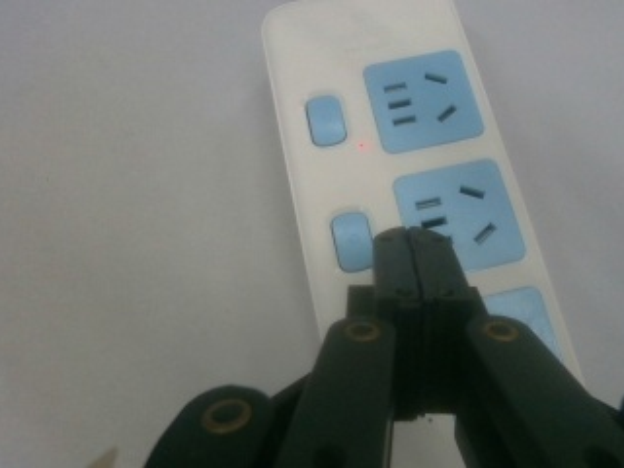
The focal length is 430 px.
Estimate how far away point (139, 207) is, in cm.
16.1
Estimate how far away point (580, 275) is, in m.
0.156
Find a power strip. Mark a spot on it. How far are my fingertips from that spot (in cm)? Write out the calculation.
Where the fingertips would meet: pixel (403, 258), depth: about 11.2 cm
Power strip: pixel (396, 158), depth: about 13.5 cm
Forward = object depth - fingertip depth = 13.5 - 11.2 = 2.3 cm
Right of the fingertips: about 0.0 cm
Down from the fingertips: about -3.0 cm
Straight-line distance = sqrt(forward^2 + right^2 + down^2) = sqrt(2.3^2 + 0.0^2 + (-3.0)^2) = 3.8 cm
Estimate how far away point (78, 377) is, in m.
0.145
